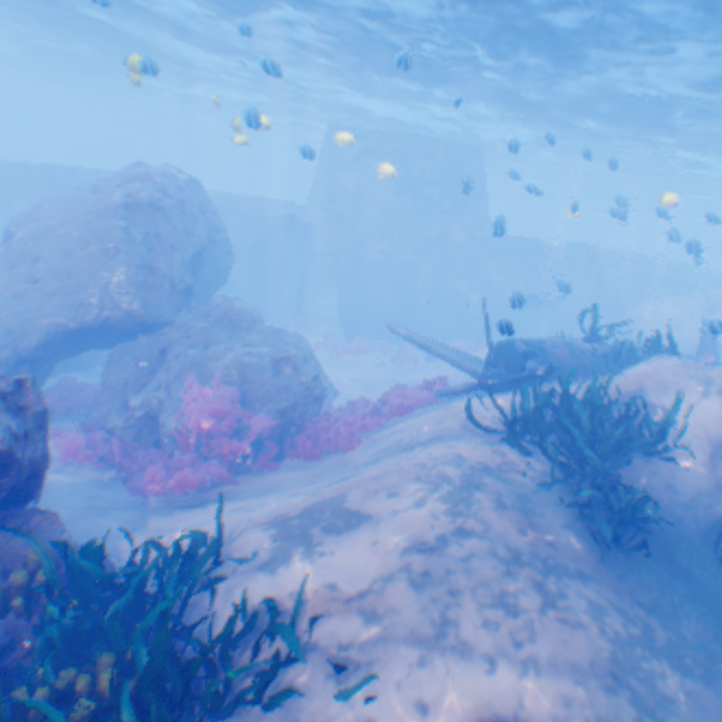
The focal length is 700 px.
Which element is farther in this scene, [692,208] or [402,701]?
[692,208]

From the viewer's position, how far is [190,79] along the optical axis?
4308 centimetres

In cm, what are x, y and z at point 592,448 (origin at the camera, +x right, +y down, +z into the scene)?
(351, 124, 1052)

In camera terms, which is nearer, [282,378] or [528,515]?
[528,515]

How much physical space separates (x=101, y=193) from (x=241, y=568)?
18339 millimetres

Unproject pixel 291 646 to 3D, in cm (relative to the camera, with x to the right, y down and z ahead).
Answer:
(-58, 253, 709)

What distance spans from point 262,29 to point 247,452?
21415 mm

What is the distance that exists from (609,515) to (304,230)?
90.8ft

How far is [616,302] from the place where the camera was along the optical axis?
36503 millimetres

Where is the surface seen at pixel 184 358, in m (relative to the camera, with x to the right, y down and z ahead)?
(-3.53, -0.19, 15.02)

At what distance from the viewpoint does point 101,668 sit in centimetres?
688

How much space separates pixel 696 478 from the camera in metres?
10.4

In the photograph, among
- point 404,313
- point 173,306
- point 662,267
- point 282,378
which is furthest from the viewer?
point 662,267

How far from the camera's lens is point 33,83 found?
60.0 metres

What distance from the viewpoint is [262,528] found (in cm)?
924

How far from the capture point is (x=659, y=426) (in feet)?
33.1

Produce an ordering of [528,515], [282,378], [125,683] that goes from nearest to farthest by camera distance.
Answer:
[125,683] → [528,515] → [282,378]

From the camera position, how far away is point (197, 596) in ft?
28.0

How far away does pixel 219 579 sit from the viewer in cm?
866

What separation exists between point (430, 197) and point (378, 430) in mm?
25411

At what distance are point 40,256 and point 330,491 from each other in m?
10.9

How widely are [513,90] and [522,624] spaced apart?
2714cm
